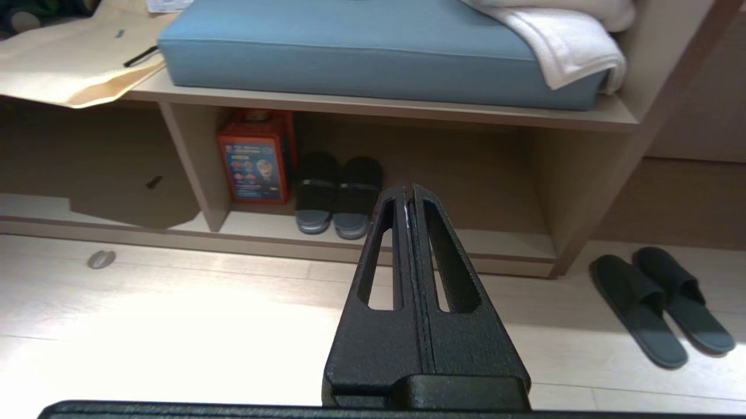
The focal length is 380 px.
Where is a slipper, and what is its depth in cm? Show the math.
Position in the image: (633, 294)
Edge pixels: (623, 324), (664, 293)
Span in the image = sqrt((664 - 623)^2 + (324 - 293)^2) = 51 px
Actual span: about 10.6 cm
Distance = focal length * actual span / span in the image = 380 * 10.6 / 51 = 79.0 cm
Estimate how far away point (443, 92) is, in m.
0.62
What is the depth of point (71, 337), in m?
0.76
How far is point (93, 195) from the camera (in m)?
0.94
